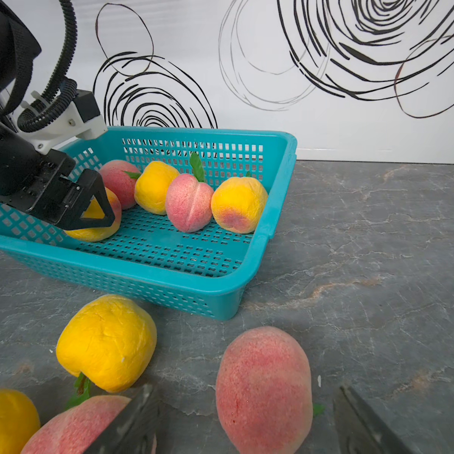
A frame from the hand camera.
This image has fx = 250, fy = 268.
Operator: Horizontal direction for moving the pink-red fuzzy toy peach at (x=263, y=379) to the pink peach at (x=116, y=180)? (left/right)
Robot: left
Operator: If the robot picked up the teal basket at (x=144, y=249) and carried it to the pink-red fuzzy toy peach at (x=263, y=379), would that object end up farther from the camera or closer to it than where it started?
Robot: closer
Operator: To head to the pink peach at (x=116, y=180), should the pink-red fuzzy toy peach at (x=263, y=379) move down or up in the image?
Robot: up
Operator: Does the teal basket at (x=144, y=249) need to move down or up in the image so that it reaches the pink peach at (x=116, y=180)?
Robot: up
Operator: Given that the teal basket at (x=144, y=249) won't move, must the pink-red fuzzy toy peach at (x=263, y=379) go left or right to reach it?
Robot: left
